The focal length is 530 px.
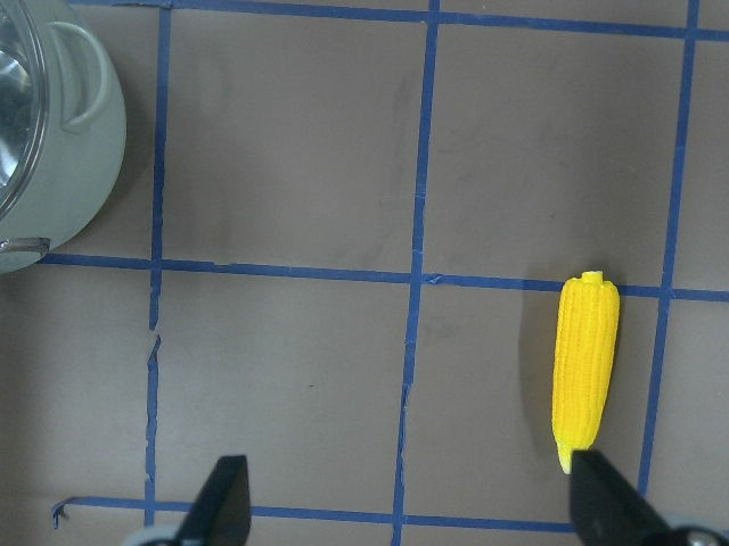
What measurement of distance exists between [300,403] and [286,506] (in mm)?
106

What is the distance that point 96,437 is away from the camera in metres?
0.514

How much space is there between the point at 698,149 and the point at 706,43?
9.5cm

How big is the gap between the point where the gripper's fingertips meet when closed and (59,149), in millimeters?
338

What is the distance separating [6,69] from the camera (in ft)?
1.428

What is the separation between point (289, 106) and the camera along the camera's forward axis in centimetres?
48.4

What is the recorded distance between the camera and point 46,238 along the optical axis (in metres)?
0.424

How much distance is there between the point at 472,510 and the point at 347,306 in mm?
236

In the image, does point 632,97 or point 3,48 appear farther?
point 632,97

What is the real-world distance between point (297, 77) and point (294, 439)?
1.121ft

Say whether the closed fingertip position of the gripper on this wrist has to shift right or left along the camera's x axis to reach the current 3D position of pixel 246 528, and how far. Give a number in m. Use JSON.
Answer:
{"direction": "left", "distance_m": 0.045}

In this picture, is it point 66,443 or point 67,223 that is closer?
point 67,223

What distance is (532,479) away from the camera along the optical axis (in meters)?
0.517

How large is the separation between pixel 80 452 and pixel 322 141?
1.256 ft

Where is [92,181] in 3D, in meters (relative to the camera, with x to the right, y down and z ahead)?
(-0.220, -0.075, 0.425)

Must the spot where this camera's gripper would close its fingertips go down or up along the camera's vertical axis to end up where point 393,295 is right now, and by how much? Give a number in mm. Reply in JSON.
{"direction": "up", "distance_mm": 39}

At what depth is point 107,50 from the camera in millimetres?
480

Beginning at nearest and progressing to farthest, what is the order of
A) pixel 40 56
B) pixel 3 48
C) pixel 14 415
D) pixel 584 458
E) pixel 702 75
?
pixel 584 458 < pixel 40 56 < pixel 3 48 < pixel 702 75 < pixel 14 415

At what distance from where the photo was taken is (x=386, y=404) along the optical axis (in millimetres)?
510

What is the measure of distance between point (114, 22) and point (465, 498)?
1.827 ft

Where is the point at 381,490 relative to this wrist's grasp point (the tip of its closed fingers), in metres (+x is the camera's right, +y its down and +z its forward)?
(0.002, 0.154, 0.357)

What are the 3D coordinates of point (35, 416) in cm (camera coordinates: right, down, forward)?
(-32.2, 13.9, 51.3)

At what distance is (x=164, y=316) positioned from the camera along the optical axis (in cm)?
50.3

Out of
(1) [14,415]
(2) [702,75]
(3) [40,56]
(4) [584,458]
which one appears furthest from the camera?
(1) [14,415]

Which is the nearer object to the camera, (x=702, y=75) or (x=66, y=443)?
(x=702, y=75)

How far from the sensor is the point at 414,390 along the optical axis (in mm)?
508

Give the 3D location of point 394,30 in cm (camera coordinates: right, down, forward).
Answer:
(2.6, -22.2, 47.8)
